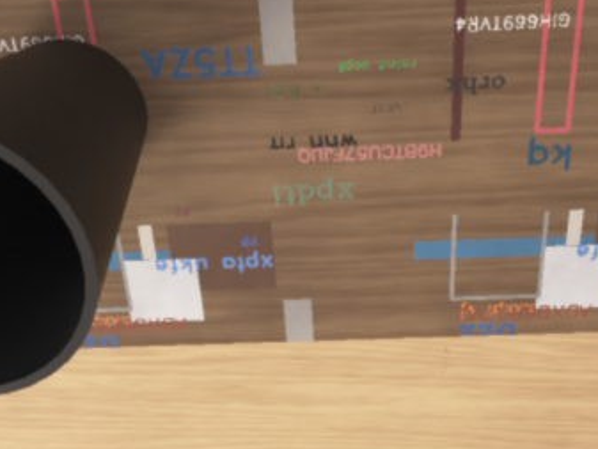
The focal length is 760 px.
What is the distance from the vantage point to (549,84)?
0.902 feet

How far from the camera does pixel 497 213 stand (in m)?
0.300

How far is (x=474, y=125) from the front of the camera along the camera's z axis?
0.929 feet

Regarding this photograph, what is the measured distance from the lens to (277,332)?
33.0 centimetres

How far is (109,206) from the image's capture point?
0.206 m

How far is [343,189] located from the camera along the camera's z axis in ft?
0.976

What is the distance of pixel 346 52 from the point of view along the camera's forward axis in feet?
0.894

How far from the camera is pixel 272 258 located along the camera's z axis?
313 millimetres
